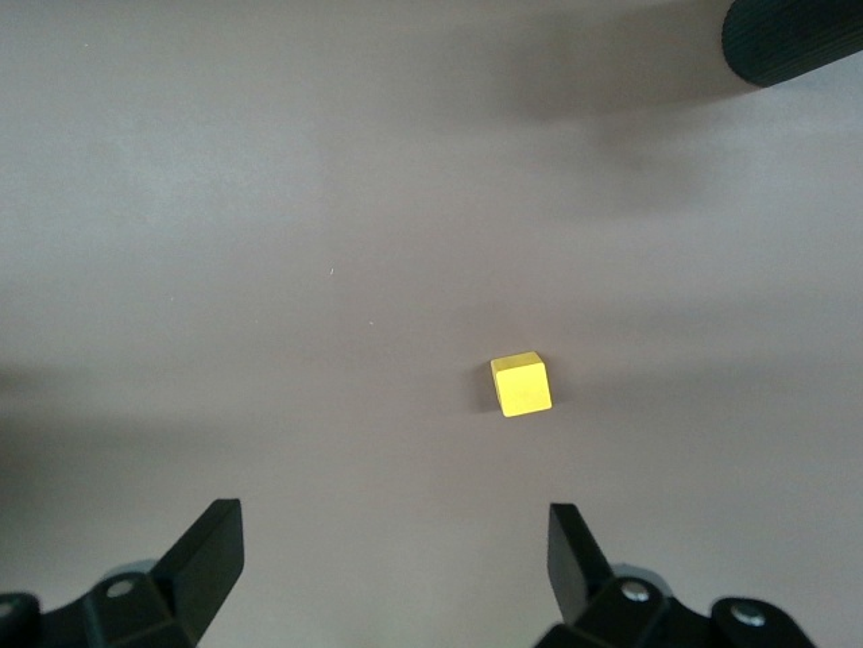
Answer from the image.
**What gripper opening do I need for the yellow block?**
2.0 in

**How much distance separates the camera from the yellow block?**
20.6 in

